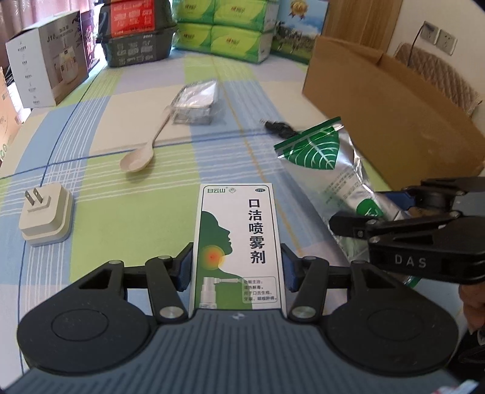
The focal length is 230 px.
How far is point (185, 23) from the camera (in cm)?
45.6
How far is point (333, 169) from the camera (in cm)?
18.7
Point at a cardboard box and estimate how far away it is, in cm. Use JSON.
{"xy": [409, 131], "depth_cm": 21.2}
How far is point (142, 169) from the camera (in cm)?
24.6
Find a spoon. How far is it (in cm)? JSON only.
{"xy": [135, 160], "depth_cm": 25.1}
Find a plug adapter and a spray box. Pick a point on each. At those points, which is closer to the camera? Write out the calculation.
Plug adapter: pixel (46, 216), depth: about 15.9 cm
Spray box: pixel (236, 267), depth: about 12.5 cm
Depths: 12.5 < 15.9
Answer: spray box
